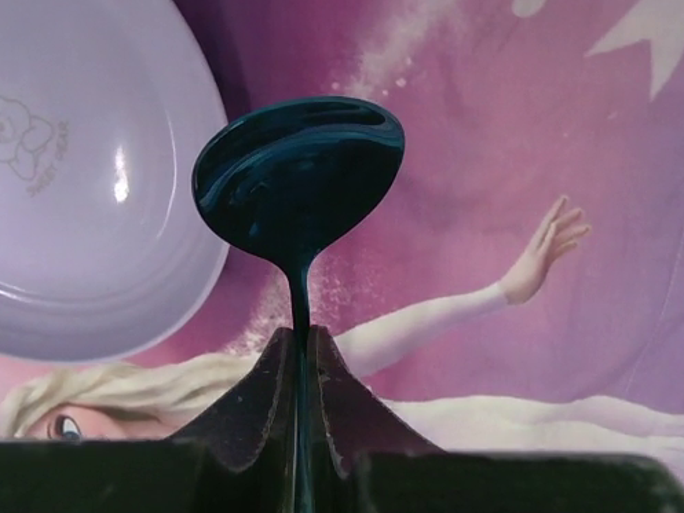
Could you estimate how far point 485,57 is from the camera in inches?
7.23

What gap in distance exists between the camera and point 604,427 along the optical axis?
10.25 inches

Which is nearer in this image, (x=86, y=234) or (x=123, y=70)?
(x=123, y=70)

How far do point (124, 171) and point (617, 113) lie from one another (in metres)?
0.18

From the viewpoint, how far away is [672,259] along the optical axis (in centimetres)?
21.4

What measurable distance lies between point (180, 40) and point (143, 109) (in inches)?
1.50

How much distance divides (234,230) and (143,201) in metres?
0.11

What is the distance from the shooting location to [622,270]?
0.22m

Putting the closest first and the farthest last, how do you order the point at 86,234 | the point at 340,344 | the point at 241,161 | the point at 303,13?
1. the point at 241,161
2. the point at 303,13
3. the point at 86,234
4. the point at 340,344

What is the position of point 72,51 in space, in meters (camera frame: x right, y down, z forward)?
(-0.098, -0.074, 0.190)

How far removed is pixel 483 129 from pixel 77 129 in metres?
0.15

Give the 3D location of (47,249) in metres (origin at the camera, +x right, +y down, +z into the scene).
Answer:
(-0.133, -0.003, 0.235)

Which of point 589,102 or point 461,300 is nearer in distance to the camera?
point 589,102

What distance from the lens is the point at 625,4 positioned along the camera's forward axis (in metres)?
0.17

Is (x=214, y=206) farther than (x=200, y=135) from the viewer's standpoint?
No

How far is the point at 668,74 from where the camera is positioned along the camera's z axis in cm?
18.1

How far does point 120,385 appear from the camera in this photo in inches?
10.98

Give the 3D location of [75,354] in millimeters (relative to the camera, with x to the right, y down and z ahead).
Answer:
(-123, 45, 241)

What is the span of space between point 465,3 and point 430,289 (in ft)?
0.36

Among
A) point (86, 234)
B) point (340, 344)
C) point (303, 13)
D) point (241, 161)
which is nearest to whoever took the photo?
point (241, 161)

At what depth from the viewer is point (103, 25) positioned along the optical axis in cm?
18.3

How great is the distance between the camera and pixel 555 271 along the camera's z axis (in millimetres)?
222

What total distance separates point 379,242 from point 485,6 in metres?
0.09
